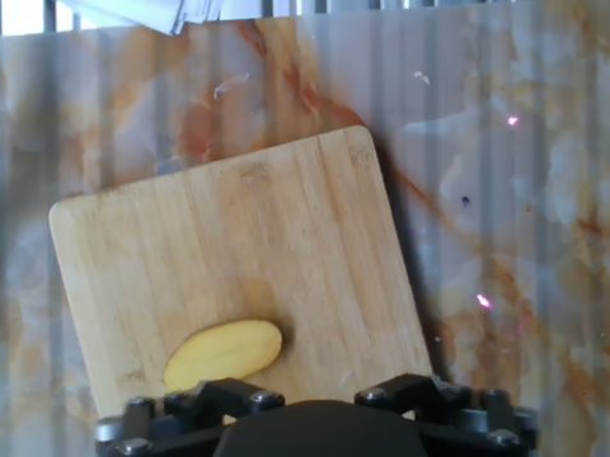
**Question:** Not the pixel distance, the real one: how far is the wooden cutting board @ (249, 229) from point (346, 297), in cm?
**Answer:** about 8.4 centimetres

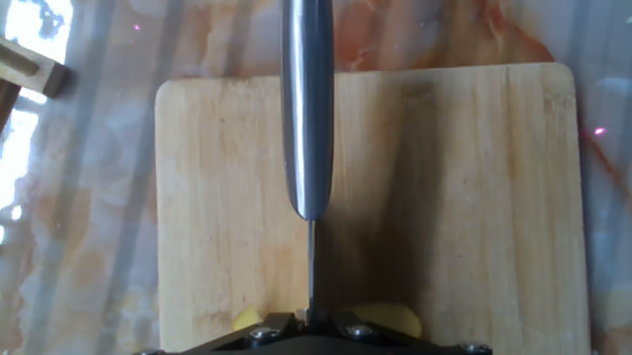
**Question:** Not the pixel distance, the real one: how far is point (26, 112) from point (5, 145), in cm?
**Answer:** about 2.3 centimetres

